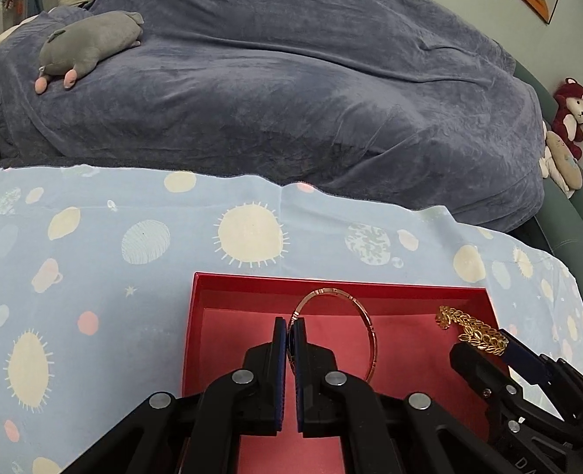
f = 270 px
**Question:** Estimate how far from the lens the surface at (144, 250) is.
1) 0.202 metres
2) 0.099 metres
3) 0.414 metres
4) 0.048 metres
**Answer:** 1

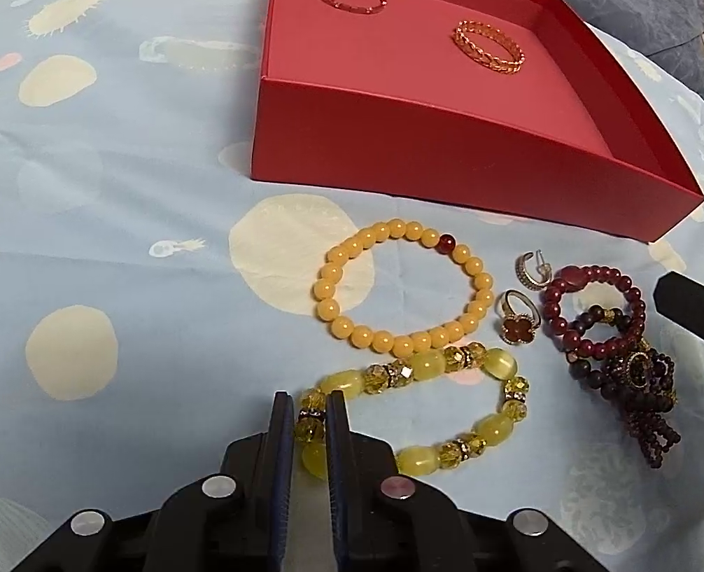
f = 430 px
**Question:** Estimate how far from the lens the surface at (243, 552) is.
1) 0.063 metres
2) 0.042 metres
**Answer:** 1

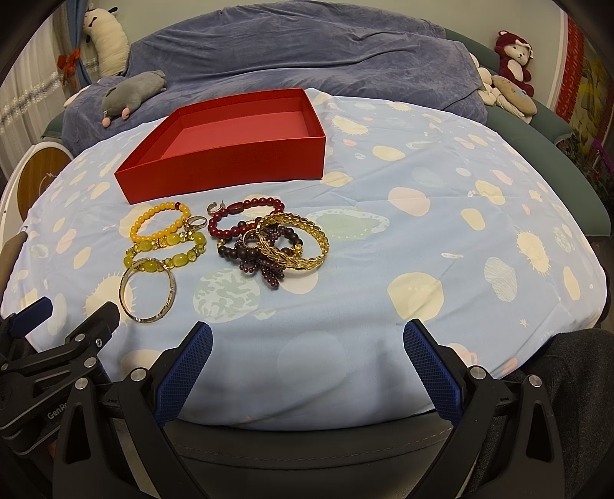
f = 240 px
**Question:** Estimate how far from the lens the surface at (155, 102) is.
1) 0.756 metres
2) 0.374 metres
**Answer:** 1

